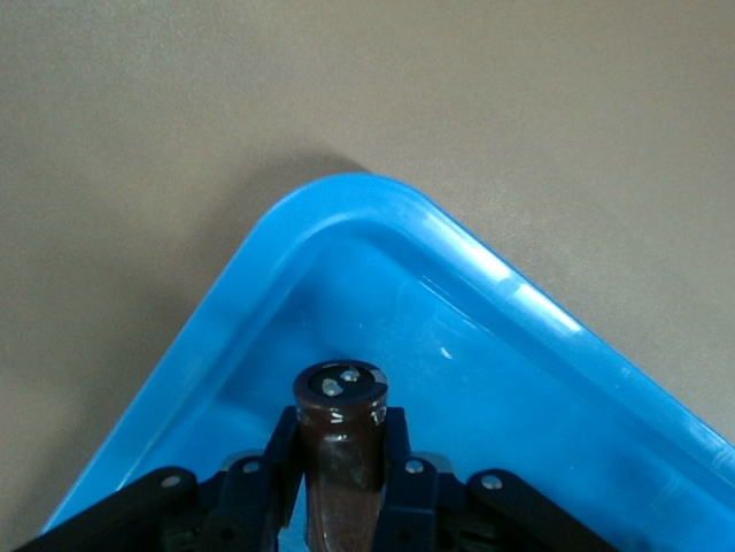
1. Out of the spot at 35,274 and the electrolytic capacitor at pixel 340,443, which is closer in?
The electrolytic capacitor at pixel 340,443
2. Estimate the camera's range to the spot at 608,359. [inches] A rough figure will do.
6 inches
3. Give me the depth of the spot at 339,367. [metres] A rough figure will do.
0.15 metres
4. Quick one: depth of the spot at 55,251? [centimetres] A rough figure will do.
15 centimetres
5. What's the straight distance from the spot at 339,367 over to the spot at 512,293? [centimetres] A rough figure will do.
6 centimetres
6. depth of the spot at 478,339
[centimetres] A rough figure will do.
18 centimetres
